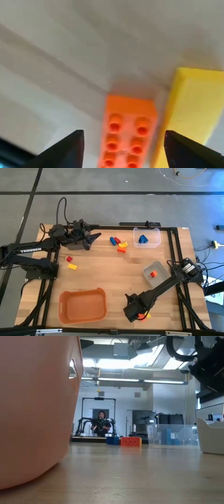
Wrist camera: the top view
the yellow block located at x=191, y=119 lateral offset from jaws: Right 3.7cm.
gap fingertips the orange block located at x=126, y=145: 0.9cm.
